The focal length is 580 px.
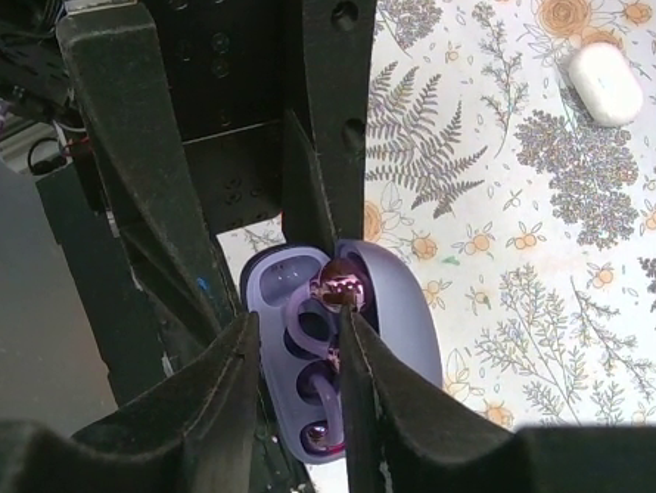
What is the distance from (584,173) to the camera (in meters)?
0.457

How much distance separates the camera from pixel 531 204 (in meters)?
0.459

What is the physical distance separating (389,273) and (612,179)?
1.226 feet

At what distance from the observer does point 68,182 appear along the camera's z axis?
1.688ft

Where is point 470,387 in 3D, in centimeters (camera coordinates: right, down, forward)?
(10.9, 10.8, 44.8)

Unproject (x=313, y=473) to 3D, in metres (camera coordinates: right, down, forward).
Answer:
(-0.012, 0.178, 0.454)

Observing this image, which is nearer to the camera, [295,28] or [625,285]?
[295,28]

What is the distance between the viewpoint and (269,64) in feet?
0.554

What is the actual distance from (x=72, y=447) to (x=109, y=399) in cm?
49.2

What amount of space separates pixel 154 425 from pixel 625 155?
46.6 cm

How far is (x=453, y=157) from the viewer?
1.549ft

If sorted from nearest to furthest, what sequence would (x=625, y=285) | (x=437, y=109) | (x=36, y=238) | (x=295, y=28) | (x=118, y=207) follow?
(x=295, y=28)
(x=118, y=207)
(x=625, y=285)
(x=437, y=109)
(x=36, y=238)

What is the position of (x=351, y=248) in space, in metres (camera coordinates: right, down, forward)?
(0.006, 0.001, 0.154)

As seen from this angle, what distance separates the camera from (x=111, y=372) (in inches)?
19.18

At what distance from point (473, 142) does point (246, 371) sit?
0.398 meters

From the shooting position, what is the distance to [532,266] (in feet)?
1.487

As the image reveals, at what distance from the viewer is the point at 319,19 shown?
14.9 centimetres

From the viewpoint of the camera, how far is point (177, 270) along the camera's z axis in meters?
0.171

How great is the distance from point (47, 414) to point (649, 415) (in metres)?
0.483

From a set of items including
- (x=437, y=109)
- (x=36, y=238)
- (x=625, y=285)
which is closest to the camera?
(x=625, y=285)

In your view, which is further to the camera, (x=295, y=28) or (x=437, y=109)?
(x=437, y=109)

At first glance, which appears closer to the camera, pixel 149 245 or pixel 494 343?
pixel 149 245

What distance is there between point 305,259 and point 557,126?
1.217ft
